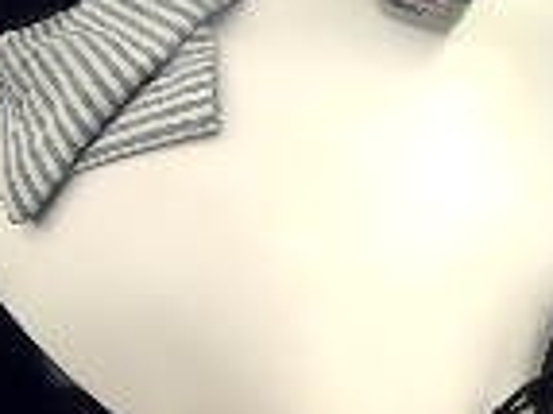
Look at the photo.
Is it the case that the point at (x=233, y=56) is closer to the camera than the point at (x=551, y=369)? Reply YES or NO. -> NO
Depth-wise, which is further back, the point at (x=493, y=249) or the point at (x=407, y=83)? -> The point at (x=407, y=83)
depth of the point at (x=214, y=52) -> 17.1 cm
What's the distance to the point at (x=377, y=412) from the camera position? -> 10.9 cm
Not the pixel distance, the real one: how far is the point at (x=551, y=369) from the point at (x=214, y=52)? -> 26.4 cm
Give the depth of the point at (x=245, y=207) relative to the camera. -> 14.5 cm
